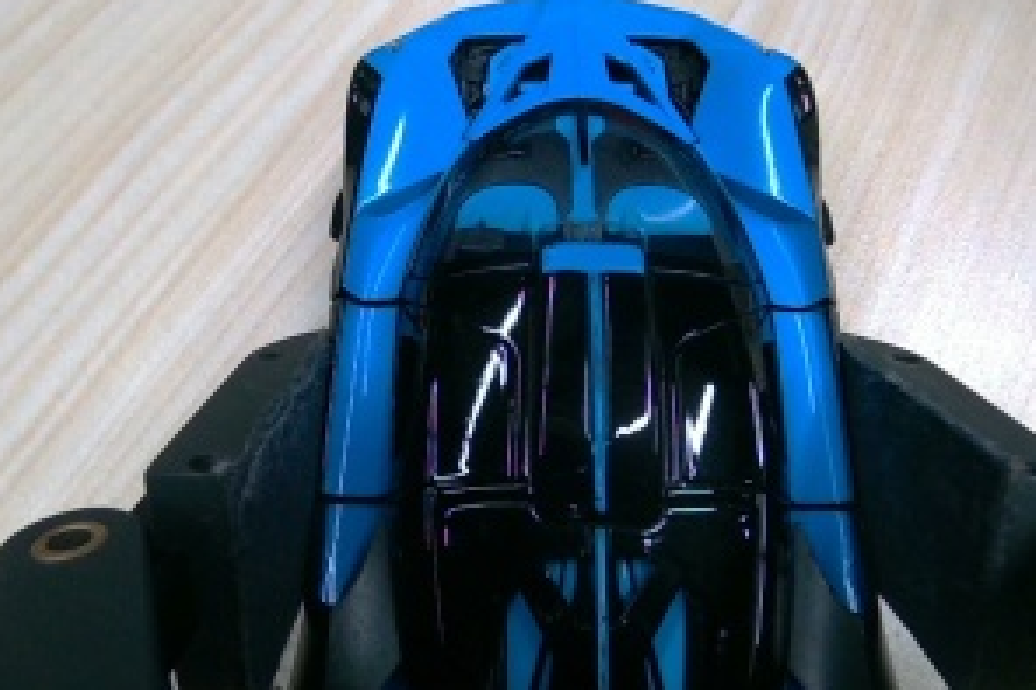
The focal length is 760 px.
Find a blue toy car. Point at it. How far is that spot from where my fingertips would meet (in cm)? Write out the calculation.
Where the fingertips would meet: at (575, 383), depth ~ 11.4 cm
Blue toy car: at (586, 481), depth ~ 7.2 cm
Ahead = object depth - fingertip depth = 7.2 - 11.4 = -4.2 cm
Right of the fingertips ~ -0.2 cm
Down from the fingertips ~ 0.7 cm
Straight-line distance = sqrt(ahead**2 + right**2 + down**2) = sqrt((-4.2)**2 + (-0.2)**2 + 0.7**2) = 4.3 cm
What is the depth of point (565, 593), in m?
0.069
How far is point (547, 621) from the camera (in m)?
0.069
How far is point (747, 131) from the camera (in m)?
0.092
